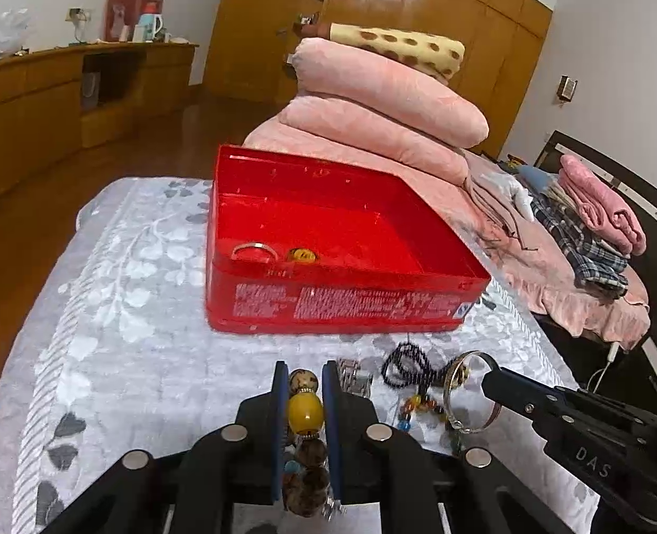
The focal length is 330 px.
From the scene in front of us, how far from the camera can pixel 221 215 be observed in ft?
1.160

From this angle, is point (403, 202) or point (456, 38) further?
point (456, 38)

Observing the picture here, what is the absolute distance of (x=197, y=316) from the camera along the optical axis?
229 mm

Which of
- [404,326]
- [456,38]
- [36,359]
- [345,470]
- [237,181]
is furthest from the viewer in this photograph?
[456,38]

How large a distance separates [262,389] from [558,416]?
17.7 cm

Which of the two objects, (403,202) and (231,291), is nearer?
(231,291)

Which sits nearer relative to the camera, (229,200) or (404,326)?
(404,326)

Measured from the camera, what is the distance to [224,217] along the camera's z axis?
352 millimetres

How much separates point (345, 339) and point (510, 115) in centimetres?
376.6

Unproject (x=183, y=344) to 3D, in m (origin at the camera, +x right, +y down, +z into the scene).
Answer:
(-0.101, 0.053, 0.206)

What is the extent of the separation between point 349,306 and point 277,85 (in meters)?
3.771

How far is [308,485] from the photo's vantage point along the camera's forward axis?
8.6cm

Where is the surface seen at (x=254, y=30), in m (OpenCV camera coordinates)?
(-0.778, -2.737, 2.933)

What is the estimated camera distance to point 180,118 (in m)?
2.213

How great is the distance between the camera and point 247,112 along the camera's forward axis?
284.4 cm

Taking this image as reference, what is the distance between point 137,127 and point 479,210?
6.909 ft

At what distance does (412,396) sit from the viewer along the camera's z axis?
220 millimetres

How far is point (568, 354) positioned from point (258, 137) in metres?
1.312

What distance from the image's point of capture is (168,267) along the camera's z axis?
0.851 ft

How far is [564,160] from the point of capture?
1.028 m

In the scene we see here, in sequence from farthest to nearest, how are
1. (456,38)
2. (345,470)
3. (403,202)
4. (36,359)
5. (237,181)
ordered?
(456,38), (403,202), (237,181), (36,359), (345,470)

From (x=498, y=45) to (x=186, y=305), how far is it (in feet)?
12.485

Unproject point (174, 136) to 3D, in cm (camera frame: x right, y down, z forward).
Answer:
(-99.1, -87.4, 184.0)
